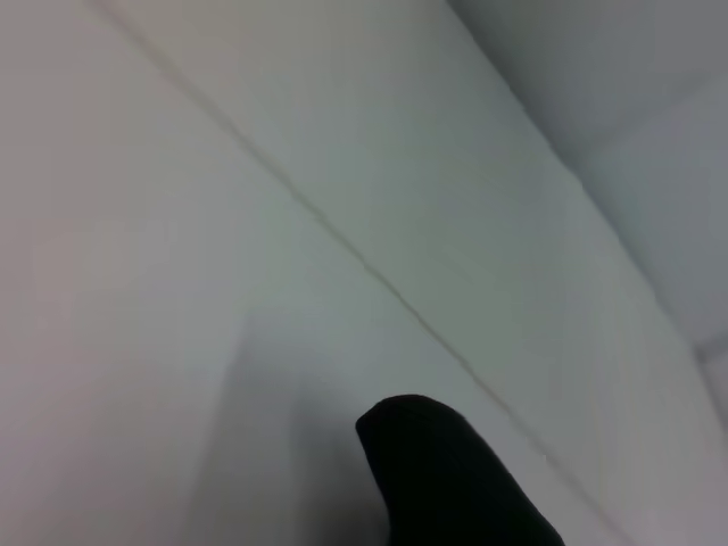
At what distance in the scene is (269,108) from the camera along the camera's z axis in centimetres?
31.2

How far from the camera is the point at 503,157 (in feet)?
2.053

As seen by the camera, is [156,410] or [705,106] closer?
[156,410]

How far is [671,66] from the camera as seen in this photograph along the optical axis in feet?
2.629

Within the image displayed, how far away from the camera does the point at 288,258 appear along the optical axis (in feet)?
0.867

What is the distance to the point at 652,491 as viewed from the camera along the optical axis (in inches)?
19.95

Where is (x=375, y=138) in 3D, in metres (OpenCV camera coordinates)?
(0.012, -0.080, 0.400)

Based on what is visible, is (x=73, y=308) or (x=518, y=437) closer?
(x=73, y=308)

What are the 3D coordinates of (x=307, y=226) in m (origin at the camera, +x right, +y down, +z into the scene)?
(-0.020, -0.021, 0.289)

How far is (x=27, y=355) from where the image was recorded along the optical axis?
6.24 inches

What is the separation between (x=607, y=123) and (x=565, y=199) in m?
0.151

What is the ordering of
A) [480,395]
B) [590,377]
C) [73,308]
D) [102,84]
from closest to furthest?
[73,308]
[102,84]
[480,395]
[590,377]

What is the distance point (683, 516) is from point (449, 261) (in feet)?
1.029

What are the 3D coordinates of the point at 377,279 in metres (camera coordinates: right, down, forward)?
(0.010, 0.001, 0.317)

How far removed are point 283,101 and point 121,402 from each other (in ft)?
0.637

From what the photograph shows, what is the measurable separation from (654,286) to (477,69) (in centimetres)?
44.8

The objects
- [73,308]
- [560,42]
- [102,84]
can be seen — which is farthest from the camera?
[560,42]

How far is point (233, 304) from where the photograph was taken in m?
0.225

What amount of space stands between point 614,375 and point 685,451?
0.496 ft

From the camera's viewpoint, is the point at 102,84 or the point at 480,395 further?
the point at 480,395

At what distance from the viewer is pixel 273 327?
236 millimetres

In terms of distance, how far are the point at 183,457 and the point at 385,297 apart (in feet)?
0.498

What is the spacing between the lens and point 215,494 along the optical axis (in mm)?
182
